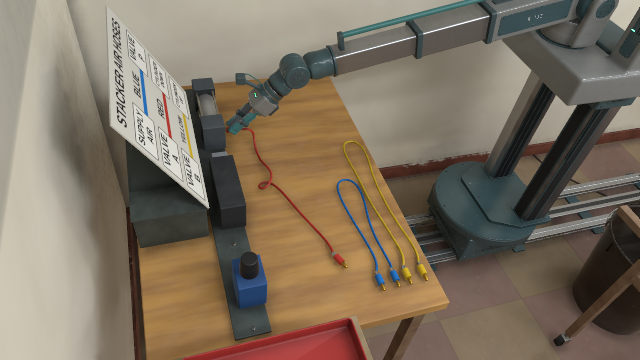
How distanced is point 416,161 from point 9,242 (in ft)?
6.38

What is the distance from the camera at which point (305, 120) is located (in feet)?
4.84

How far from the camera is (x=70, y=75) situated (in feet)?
4.05

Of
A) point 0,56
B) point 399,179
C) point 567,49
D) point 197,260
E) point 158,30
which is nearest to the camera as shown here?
point 0,56

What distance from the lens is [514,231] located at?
190.7 centimetres

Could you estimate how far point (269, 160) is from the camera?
1.34 metres

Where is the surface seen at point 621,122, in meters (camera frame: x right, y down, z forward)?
(1.653, -0.315, 2.662)

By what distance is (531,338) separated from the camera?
1862 millimetres

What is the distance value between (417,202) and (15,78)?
1.81 metres

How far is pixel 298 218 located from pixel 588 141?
1.07 m

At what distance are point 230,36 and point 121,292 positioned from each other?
88.4 cm

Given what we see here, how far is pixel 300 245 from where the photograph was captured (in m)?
1.16

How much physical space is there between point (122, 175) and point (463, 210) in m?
1.35

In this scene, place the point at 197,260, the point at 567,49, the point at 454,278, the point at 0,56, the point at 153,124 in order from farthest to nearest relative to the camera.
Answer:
1. the point at 454,278
2. the point at 567,49
3. the point at 197,260
4. the point at 153,124
5. the point at 0,56

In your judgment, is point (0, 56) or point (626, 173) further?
point (626, 173)

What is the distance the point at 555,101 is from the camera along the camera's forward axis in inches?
92.40

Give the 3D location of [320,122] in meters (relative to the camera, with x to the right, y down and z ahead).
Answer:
(0.002, -0.175, 1.475)

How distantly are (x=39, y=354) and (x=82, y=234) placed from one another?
0.44 meters

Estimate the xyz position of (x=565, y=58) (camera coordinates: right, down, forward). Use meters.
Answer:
(0.688, -0.341, 1.361)

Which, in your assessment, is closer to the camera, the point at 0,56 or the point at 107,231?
the point at 0,56

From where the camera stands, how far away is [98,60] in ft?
4.92

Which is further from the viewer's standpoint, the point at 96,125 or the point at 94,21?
the point at 96,125

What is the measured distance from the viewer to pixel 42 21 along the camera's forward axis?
3.335ft
